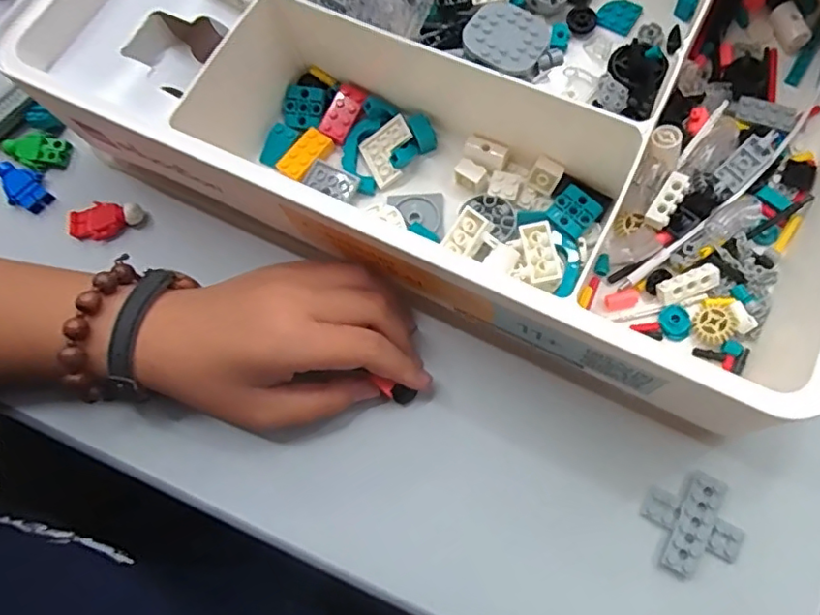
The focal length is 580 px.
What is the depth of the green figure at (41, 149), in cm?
35.0
